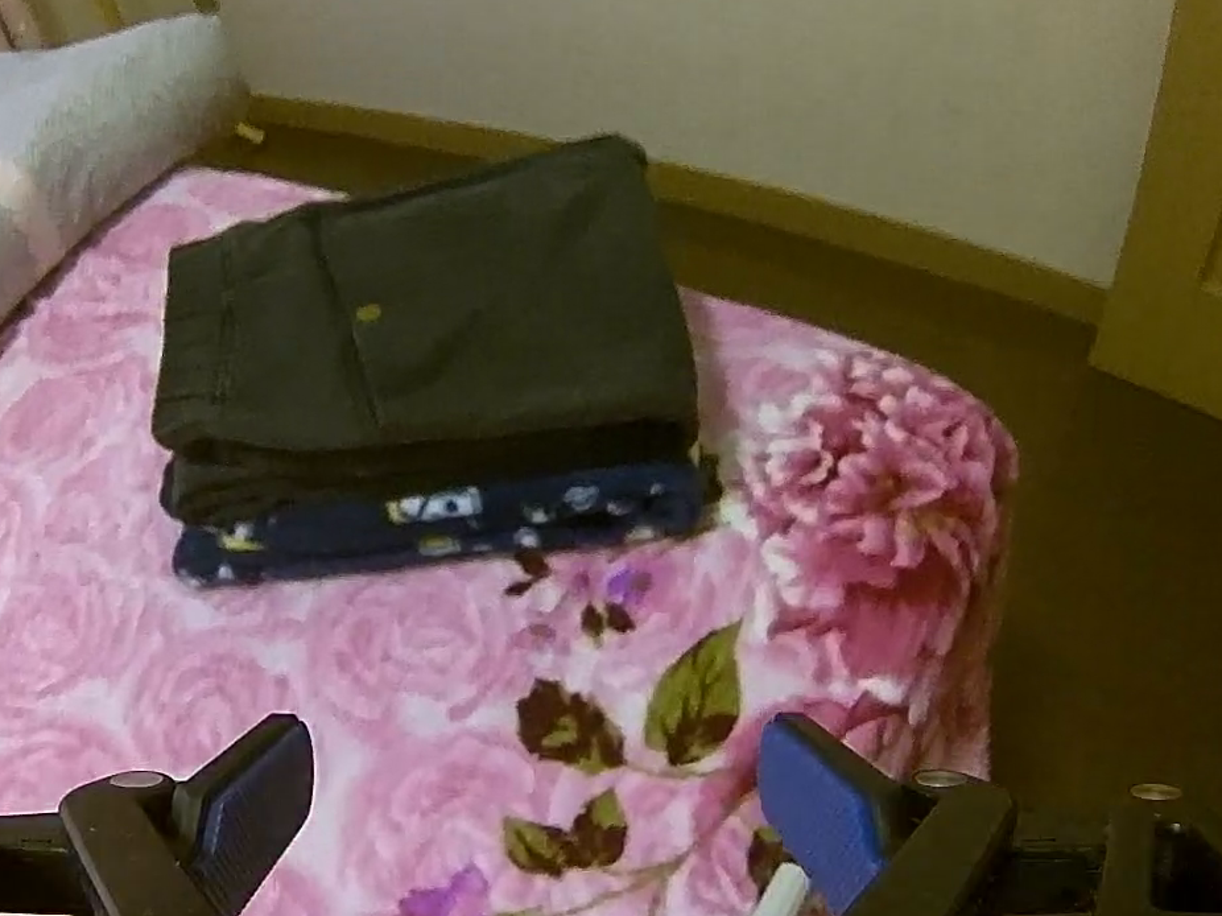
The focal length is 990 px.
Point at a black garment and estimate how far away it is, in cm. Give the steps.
Location: (488, 321)
Endpoints: (161, 366), (677, 293)
Size in the image = sqrt((677 - 161)^2 + (366 - 293)^2) = 521 px
Physical size: about 30.9 cm
Depth = focal length * physical size / size in the image = 990 * 30.9 / 521 = 58.7 cm
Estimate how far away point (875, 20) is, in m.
1.292
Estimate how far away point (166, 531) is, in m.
0.634
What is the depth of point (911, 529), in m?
0.528
